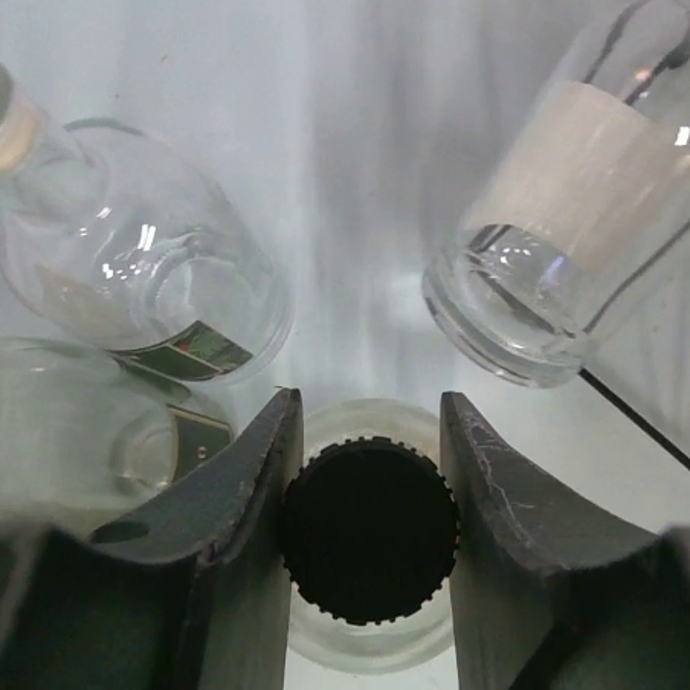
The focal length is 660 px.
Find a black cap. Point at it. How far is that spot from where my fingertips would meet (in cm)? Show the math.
Where the fingertips would meet: at (376, 403), depth ≈ 14.9 cm
Black cap: at (371, 513), depth ≈ 10.1 cm
Ahead = object depth - fingertip depth = 10.1 - 14.9 = -4.8 cm
Right of the fingertips ≈ 0.0 cm
Down from the fingertips ≈ 1.1 cm
Distance = sqrt(ahead^2 + right^2 + down^2) = sqrt((-4.8)^2 + 0.0^2 + 1.1^2) = 4.9 cm
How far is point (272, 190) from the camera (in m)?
0.405
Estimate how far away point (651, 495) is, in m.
0.344
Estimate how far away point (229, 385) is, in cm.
37.0
